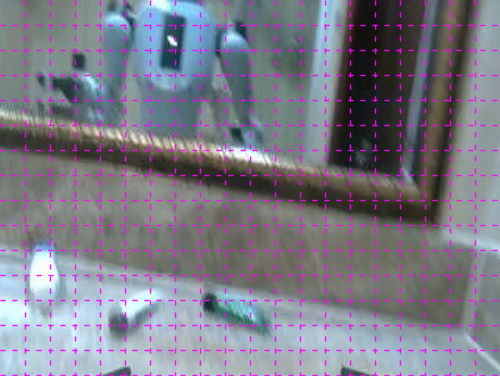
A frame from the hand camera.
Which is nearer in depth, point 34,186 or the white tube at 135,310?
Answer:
The white tube at 135,310
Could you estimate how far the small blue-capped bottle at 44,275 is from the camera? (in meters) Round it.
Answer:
0.56 meters
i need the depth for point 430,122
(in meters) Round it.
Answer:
0.79 meters
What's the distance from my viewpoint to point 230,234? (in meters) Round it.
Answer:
0.73 meters
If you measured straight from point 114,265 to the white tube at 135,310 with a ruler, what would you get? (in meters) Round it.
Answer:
0.18 meters
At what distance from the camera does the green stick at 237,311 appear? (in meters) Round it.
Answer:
0.64 meters
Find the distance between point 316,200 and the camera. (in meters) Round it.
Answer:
0.73 meters
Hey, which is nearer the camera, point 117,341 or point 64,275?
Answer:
Point 117,341
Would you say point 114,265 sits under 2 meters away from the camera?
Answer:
Yes
